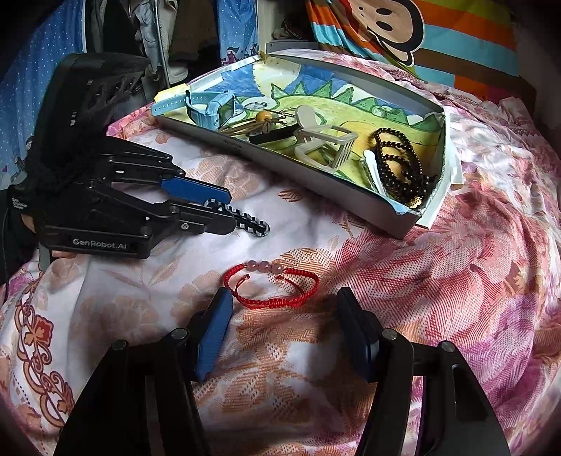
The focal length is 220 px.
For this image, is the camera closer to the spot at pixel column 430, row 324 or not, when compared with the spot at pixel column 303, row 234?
Yes
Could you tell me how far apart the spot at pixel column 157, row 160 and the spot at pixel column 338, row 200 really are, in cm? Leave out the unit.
15.4
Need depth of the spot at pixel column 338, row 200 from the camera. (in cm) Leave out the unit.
16.2
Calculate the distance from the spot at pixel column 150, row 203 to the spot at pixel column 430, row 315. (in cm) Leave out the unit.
16.8
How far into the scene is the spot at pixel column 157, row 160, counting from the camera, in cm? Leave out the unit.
15.4
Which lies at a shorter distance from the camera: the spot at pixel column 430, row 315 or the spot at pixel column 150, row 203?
spot at pixel column 430, row 315
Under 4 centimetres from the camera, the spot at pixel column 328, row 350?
No
